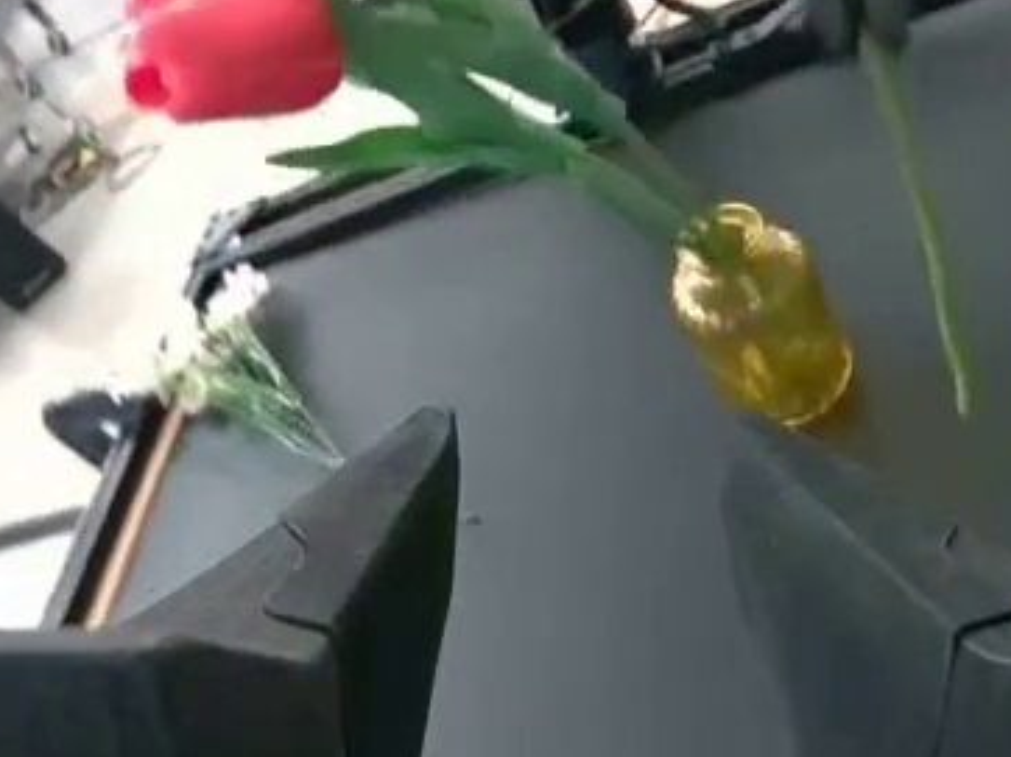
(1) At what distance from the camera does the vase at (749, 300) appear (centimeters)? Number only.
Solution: 35.6
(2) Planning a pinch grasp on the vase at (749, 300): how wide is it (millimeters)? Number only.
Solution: 56
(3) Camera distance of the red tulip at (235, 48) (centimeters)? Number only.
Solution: 18.0
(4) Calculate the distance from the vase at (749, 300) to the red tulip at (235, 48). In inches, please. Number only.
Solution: 9.3
